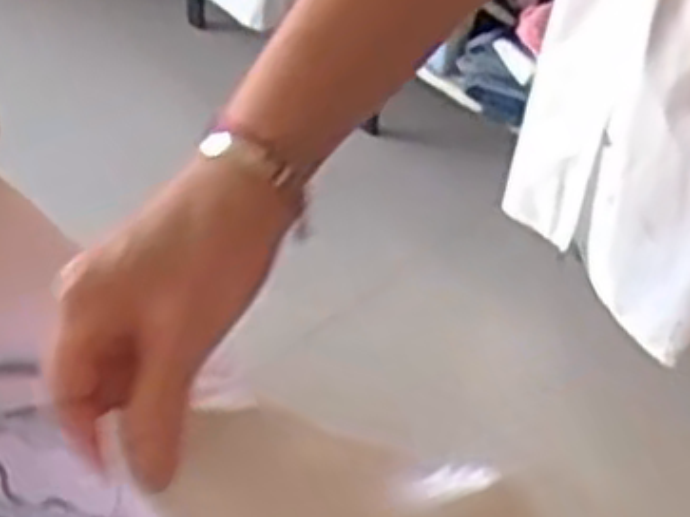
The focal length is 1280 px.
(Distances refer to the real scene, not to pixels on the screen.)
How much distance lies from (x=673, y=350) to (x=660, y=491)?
0.504 ft

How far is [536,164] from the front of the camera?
4.731 ft

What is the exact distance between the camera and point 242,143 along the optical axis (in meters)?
0.45

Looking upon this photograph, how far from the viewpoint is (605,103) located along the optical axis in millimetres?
1289

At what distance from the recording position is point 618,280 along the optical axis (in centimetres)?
136.4

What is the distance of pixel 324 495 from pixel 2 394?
355 millimetres

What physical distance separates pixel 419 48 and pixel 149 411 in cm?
16.2

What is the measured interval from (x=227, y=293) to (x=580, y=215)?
987 mm

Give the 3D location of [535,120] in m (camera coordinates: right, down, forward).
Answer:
(0.203, -0.151, 1.419)

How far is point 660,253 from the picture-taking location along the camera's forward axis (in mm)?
1317

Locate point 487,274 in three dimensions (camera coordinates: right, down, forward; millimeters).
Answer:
(170, 17, 1603)

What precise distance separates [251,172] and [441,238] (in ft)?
3.70

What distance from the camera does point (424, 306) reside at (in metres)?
1.59

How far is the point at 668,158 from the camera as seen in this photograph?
49.52 inches

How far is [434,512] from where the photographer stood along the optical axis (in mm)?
509

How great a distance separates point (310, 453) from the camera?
50.2cm

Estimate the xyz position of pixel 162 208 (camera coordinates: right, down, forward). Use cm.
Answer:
(-6.4, -1.8, 44.7)
